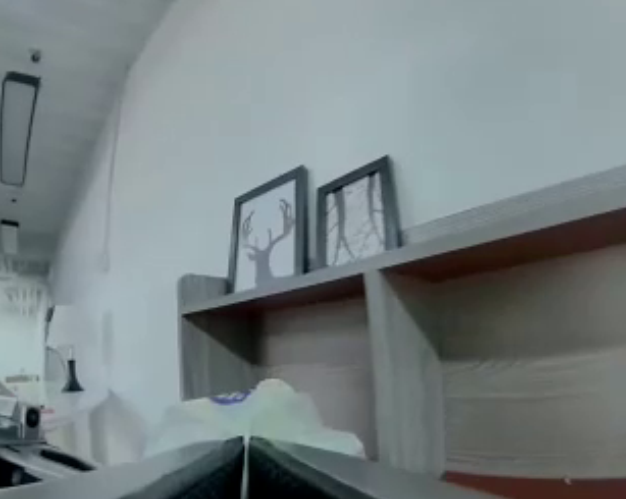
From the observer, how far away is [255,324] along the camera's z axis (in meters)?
0.494

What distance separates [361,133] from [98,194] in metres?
1.687

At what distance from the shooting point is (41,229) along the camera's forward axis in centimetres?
291.9

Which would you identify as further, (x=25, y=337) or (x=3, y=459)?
(x=25, y=337)

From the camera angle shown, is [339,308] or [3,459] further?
[339,308]

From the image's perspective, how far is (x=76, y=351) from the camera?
0.991 metres

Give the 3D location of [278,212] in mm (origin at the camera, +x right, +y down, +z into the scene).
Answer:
(-53, -58, 478)

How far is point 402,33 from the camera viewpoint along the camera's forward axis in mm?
401

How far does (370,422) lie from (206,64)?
94.1 centimetres

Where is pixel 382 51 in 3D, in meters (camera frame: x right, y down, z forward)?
(0.106, -0.282, 0.419)

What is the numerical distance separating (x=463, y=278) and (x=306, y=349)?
0.227 meters

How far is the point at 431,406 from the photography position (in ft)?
0.866

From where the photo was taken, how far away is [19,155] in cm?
150.3

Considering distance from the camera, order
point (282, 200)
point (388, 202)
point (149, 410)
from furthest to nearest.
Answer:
point (149, 410) → point (282, 200) → point (388, 202)

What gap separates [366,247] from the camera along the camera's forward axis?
363 millimetres

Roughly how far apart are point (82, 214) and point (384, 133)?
2.234 m

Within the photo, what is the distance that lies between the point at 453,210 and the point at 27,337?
4460mm

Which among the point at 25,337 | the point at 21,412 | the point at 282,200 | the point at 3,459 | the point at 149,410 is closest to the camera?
the point at 3,459

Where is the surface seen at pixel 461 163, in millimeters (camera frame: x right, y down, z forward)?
(162, -94, 330)

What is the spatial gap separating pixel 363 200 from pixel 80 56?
2.025 metres

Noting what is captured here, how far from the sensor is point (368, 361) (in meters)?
0.361

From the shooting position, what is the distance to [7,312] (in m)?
2.608

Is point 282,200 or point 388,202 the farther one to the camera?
point 282,200
